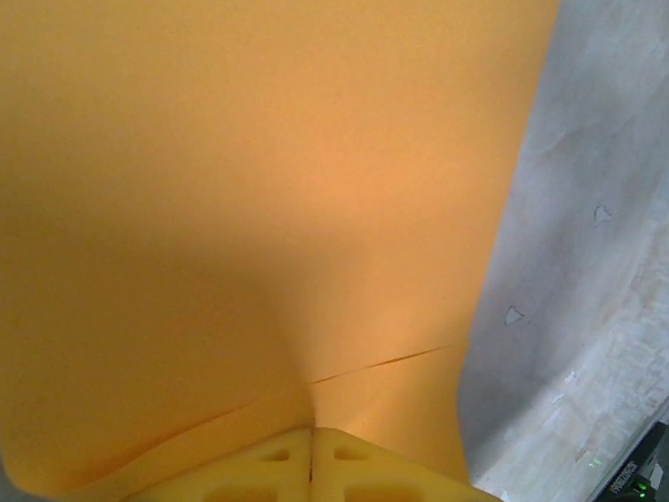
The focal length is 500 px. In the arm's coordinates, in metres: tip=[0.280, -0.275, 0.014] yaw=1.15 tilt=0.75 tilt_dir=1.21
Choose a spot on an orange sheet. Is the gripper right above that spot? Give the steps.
Orange sheet: pixel (236, 171)
Spot straight below the gripper: (306, 450)
Gap right in the image ≈ -0.013 m
Gap up in the image ≈ 0.056 m
Image right, in the arm's axes = (cos(yaw), sin(yaw)) = (cos(1.15), sin(1.15)) = (0.408, 0.913)
Image up, in the arm's axes = (-sin(yaw), cos(yaw)) = (-0.913, 0.408)
Move = gap right × image right + gap up × image up = -0.013 × (0.408, 0.913) + 0.056 × (-0.913, 0.408) = (-0.056, 0.011) m
Goal = tip + move = (0.280, -0.275) + (-0.056, 0.011) = (0.224, -0.264) m
Length of the move = √((-0.056)² + 0.011²) = 0.057 m
Lined up (within 0.02 m)? 0.057 ≥ 0.02, so no
